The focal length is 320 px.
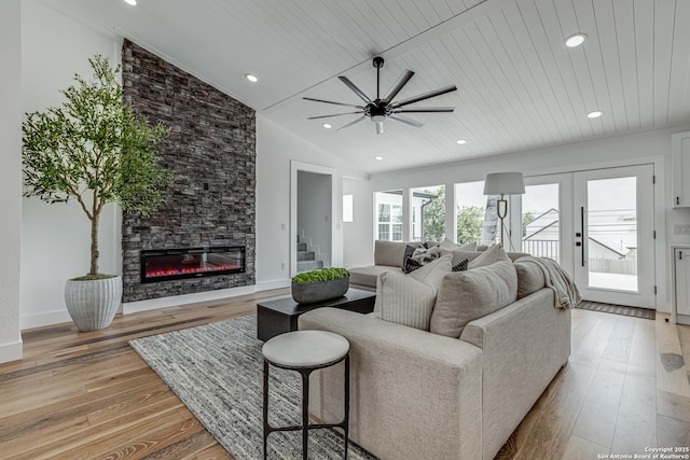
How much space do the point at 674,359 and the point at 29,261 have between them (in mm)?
6275

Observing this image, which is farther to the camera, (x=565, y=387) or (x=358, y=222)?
(x=358, y=222)

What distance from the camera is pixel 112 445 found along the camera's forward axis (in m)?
1.58

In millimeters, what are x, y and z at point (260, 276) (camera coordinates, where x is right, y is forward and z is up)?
(-1448, 5406, -793)

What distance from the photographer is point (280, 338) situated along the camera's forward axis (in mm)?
1530

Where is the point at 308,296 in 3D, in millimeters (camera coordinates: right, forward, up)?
(-317, 2775, -587)

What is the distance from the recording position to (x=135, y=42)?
405cm

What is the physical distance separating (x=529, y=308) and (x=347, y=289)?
1683 millimetres

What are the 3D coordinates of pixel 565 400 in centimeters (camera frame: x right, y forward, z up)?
(140, 201, -108)

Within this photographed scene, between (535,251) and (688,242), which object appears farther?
(535,251)

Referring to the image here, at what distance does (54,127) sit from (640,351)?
5.79m

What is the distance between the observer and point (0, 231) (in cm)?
252

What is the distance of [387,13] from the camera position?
2.88 metres

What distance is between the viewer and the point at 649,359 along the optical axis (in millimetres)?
2613

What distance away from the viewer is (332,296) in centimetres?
295

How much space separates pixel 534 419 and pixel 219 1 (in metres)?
4.28

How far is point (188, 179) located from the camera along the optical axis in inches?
177

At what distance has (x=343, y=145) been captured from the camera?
6133 mm

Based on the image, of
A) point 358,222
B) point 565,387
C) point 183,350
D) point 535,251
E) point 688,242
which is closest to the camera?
point 565,387

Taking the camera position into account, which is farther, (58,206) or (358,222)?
(358,222)

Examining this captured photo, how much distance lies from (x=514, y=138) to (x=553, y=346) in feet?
12.0

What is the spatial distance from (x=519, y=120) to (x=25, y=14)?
5939 mm

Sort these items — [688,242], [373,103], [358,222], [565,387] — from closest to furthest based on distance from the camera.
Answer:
1. [565,387]
2. [373,103]
3. [688,242]
4. [358,222]
